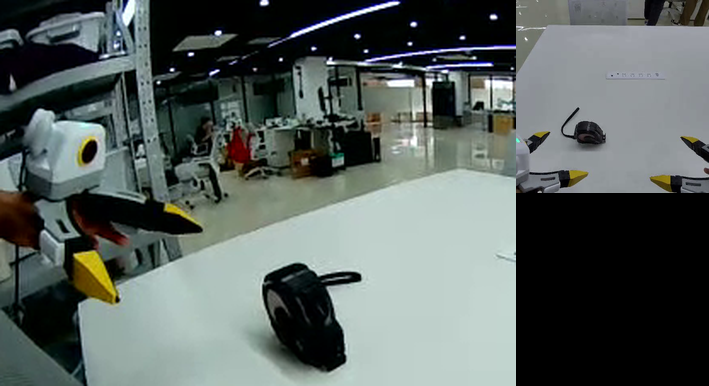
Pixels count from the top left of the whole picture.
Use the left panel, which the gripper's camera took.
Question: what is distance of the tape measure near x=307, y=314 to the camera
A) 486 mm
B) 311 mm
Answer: B)

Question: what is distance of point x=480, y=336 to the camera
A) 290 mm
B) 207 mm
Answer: A)

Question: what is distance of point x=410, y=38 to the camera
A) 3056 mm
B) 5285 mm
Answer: B)

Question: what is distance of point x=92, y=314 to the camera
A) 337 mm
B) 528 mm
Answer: B)

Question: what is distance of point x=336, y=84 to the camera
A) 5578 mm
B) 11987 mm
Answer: A)

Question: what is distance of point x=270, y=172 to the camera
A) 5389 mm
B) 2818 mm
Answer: A)

